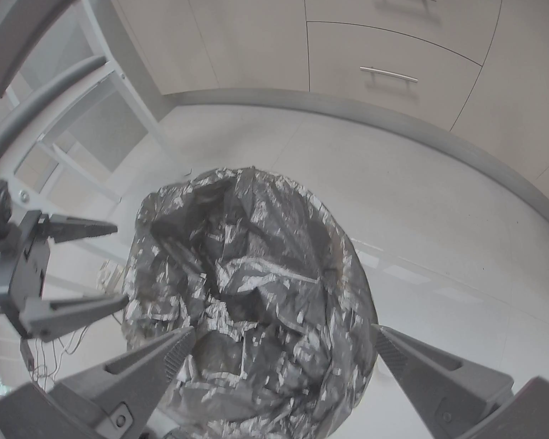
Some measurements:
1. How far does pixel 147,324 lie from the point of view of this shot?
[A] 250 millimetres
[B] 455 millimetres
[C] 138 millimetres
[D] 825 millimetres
[C] 138 millimetres
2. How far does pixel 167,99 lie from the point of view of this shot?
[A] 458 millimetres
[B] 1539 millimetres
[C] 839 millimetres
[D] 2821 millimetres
[C] 839 millimetres
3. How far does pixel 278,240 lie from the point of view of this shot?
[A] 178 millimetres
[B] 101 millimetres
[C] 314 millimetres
[A] 178 millimetres
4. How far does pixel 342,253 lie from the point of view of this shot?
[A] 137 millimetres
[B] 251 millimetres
[A] 137 millimetres
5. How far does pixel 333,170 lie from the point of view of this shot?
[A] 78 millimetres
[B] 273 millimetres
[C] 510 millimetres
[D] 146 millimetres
[C] 510 millimetres
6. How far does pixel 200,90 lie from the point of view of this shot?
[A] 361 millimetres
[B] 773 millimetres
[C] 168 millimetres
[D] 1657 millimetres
[B] 773 millimetres
